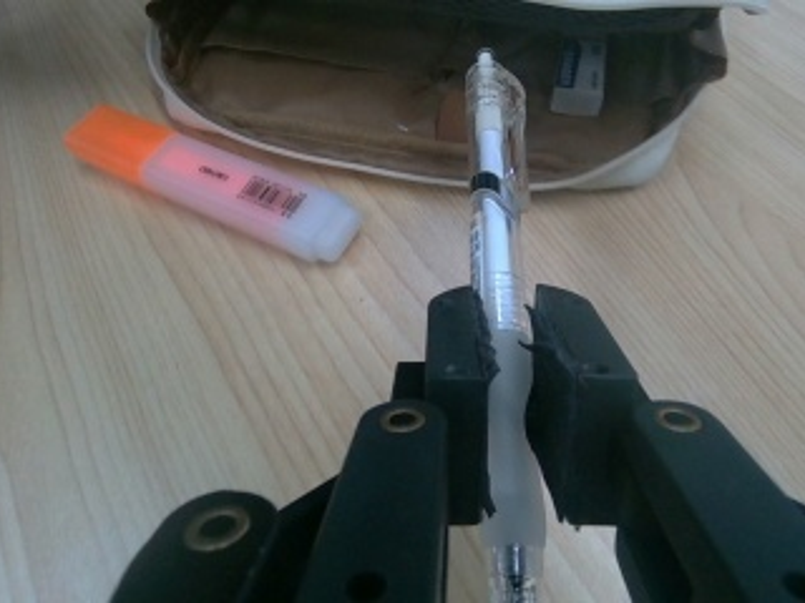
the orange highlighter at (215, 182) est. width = 2.5 cm
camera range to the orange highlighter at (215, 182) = 19.1 cm
